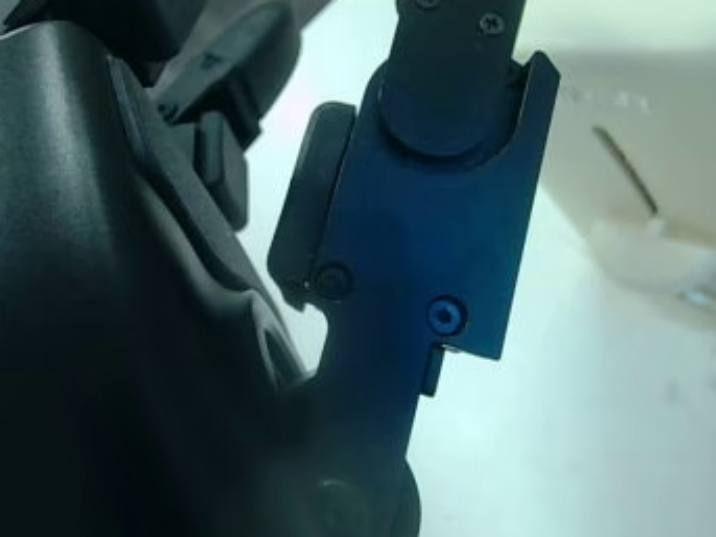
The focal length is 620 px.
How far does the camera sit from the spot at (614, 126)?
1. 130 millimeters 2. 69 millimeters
1. 130 millimeters
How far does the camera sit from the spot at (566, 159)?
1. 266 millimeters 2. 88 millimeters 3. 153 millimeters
3. 153 millimeters
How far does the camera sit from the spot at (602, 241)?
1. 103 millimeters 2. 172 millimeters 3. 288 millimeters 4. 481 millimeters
2. 172 millimeters
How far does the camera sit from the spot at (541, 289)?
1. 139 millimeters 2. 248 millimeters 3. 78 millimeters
2. 248 millimeters
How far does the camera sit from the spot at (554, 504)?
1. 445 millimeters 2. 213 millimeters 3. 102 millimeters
2. 213 millimeters
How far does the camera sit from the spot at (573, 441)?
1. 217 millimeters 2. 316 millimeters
1. 217 millimeters
